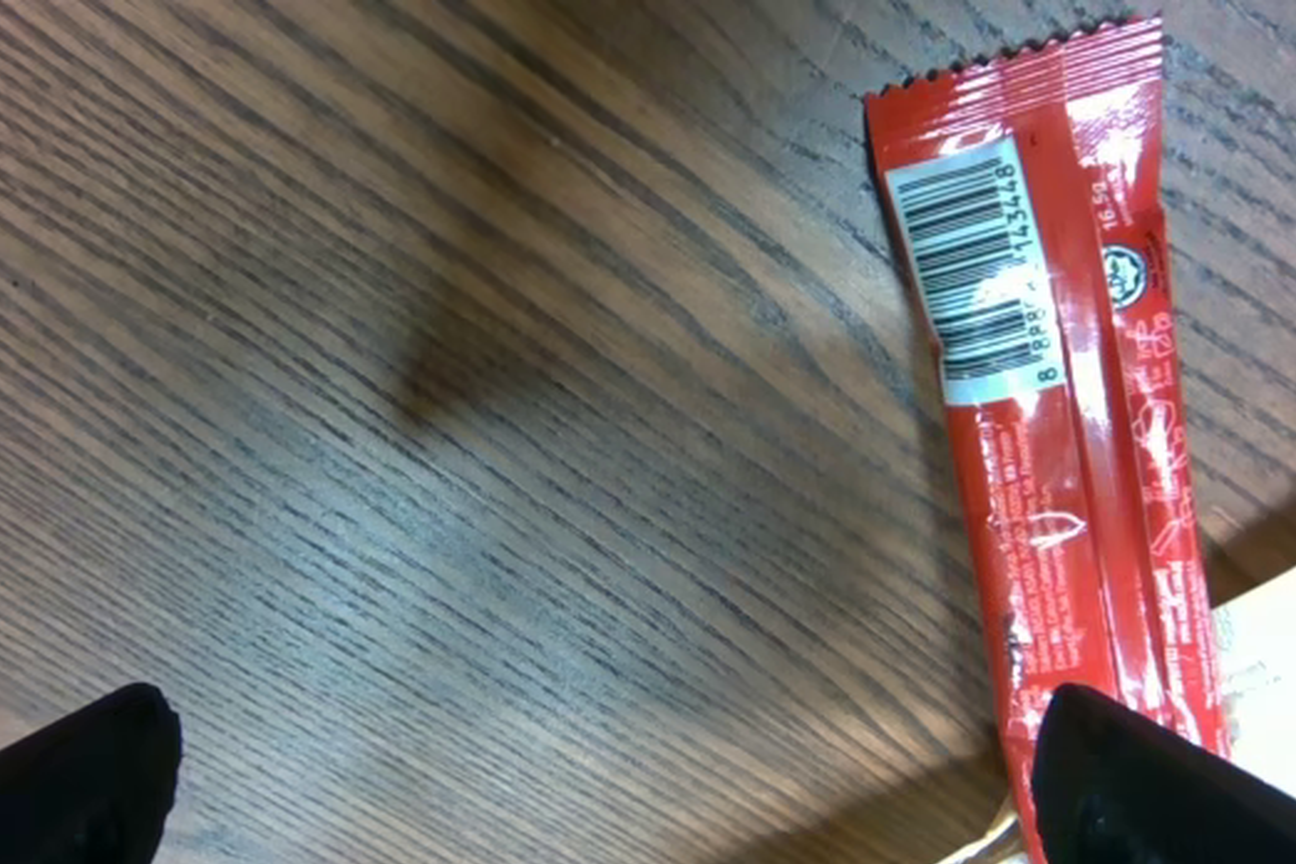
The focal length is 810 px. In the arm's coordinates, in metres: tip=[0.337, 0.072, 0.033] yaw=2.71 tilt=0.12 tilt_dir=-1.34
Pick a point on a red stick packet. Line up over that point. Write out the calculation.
Red stick packet: pixel (1019, 145)
Where the gripper would land: (608, 563)
Error right in the picture ~ 0.052 m
Error up in the picture ~ 0.067 m
Picture right, in the arm's axes = (cos(yaw), sin(yaw)) = (cos(2.71), sin(2.71)) = (-0.908, 0.418)
Picture up, in the arm's axes = (-sin(yaw), cos(yaw)) = (-0.418, -0.908)
Move = error right * picture right + error up * picture up = 0.052 * (-0.908, 0.418) + 0.067 * (-0.418, -0.908) = (-0.075, -0.039) m
Target = tip + move = (0.337, 0.072) + (-0.075, -0.039) = (0.262, 0.033) m
Length of the move = sqrt((-0.075)**2 + (-0.039)**2) = 0.085 m
Already lined up (within 0.02 m)? 0.085 >= 0.02, so no
